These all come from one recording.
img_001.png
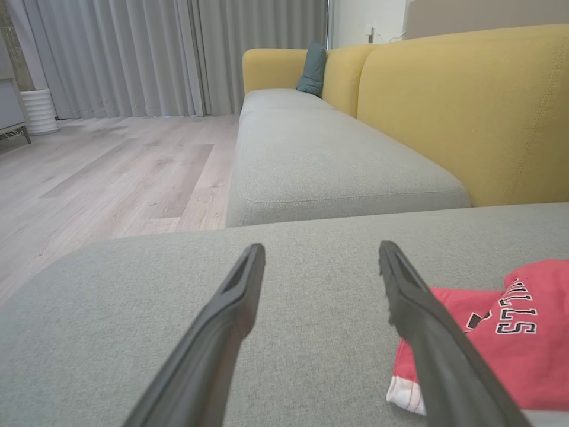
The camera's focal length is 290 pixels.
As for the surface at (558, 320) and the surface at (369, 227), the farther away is the surface at (369, 227).
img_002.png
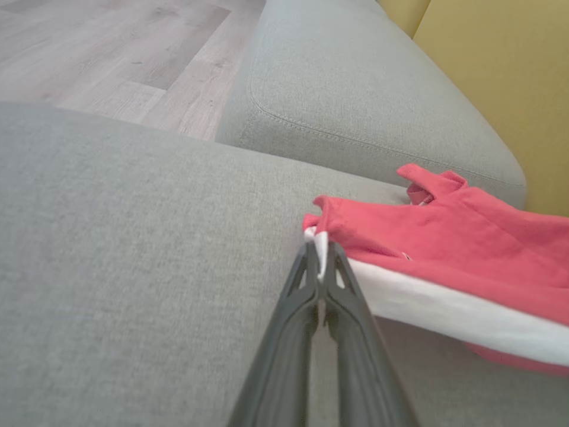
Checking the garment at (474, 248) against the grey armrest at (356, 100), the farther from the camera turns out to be the grey armrest.
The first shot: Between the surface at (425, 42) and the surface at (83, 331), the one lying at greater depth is the surface at (425, 42).
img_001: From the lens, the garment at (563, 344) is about 16 cm away.
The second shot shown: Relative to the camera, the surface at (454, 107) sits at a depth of 56 cm.
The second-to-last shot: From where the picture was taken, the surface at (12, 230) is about 122 cm away.
